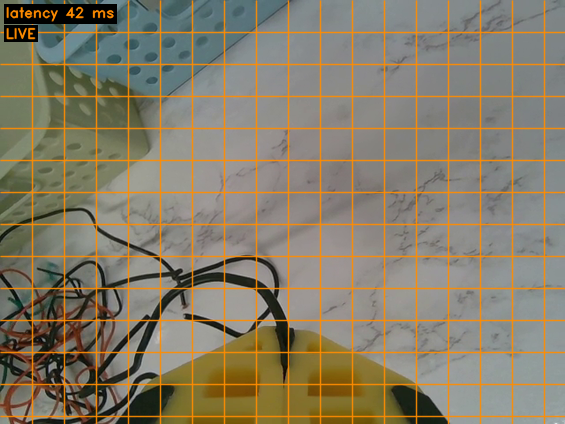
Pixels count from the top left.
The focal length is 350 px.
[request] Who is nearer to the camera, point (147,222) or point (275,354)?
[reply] point (275,354)
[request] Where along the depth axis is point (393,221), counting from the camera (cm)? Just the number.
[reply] 18.7
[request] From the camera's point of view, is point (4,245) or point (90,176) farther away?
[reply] point (4,245)
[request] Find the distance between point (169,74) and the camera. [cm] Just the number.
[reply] 23.4
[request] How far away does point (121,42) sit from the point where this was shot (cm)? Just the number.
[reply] 19.1
